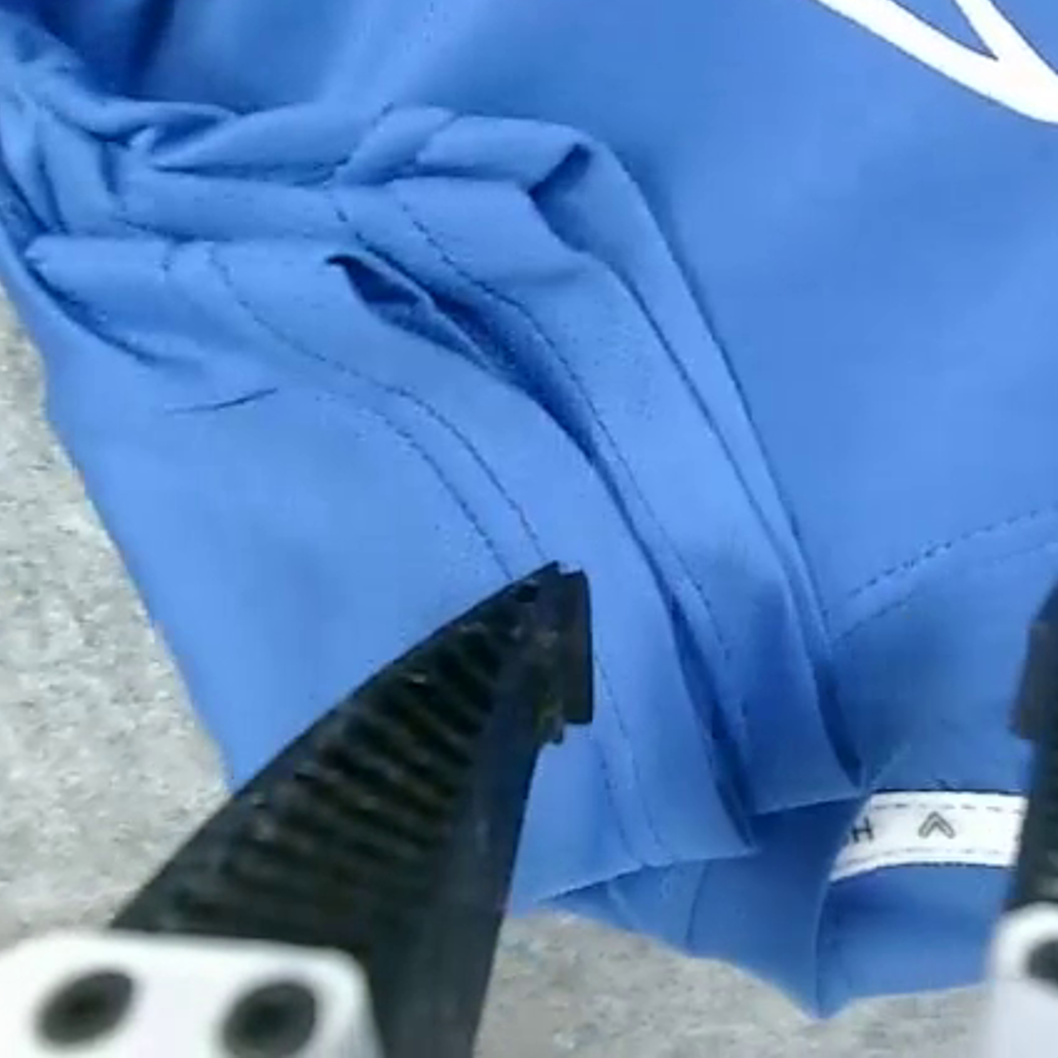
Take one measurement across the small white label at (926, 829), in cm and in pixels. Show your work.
Physical size ≈ 1.1 cm
Opposite edges: (923, 792), (929, 864)
Size in the image = √((929 - 923)² + (864 - 792)²) = 72 px
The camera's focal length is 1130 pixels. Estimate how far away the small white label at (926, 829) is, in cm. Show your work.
Distance from the camera = focal length × physical size / size in the image = 1130 × 1.1 / 72 = 17.3 cm
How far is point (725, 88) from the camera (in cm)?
13.3
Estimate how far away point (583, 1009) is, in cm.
21.4
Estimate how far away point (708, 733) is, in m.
0.164
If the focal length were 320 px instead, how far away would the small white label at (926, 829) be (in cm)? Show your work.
Distance from the camera = focal length × physical size / size in the image = 320 × 1.1 / 72 = 4.9 cm
